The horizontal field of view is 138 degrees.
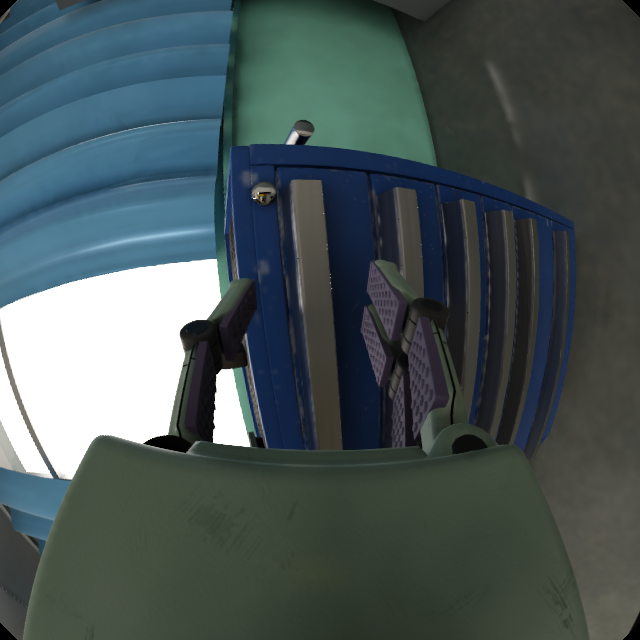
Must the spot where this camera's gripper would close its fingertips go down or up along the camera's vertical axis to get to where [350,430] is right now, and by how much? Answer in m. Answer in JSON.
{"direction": "down", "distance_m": 0.124}

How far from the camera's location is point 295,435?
0.247 metres

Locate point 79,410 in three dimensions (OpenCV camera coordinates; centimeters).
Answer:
(-141.6, 53.3, 104.2)

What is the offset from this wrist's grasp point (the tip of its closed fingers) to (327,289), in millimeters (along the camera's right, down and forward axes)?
(10, -18, 68)

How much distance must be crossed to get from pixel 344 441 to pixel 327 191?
0.254 meters

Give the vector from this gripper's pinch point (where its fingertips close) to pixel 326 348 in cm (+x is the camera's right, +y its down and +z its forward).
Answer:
(1.0, 2.7, 7.5)

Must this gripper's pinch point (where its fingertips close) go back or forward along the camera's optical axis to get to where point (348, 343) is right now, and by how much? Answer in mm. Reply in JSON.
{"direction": "forward", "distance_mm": 120}

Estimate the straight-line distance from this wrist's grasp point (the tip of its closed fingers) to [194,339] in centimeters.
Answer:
6.0

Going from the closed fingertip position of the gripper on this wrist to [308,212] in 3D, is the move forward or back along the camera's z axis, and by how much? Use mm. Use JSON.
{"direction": "forward", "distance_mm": 53}

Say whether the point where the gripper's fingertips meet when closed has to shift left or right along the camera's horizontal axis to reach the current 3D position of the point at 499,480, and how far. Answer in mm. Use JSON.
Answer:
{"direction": "right", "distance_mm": 34}

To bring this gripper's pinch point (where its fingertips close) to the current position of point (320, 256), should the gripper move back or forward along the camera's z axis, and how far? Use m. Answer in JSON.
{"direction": "forward", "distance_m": 0.062}

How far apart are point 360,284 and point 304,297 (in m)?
0.074

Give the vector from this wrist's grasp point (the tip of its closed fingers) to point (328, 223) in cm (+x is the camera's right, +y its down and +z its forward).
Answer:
(1.2, -8.1, 9.5)

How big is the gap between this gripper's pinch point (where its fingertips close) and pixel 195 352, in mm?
62

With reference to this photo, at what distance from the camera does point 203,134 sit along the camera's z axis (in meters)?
0.574

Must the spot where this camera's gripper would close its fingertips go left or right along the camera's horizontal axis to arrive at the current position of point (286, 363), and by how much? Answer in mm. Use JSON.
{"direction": "left", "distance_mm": 25}

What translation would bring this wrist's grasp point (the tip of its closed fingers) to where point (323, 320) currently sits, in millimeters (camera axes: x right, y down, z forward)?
(7, 5, 71)

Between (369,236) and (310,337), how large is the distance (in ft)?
0.378

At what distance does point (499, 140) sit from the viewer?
69.5 centimetres

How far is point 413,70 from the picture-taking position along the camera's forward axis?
919 millimetres
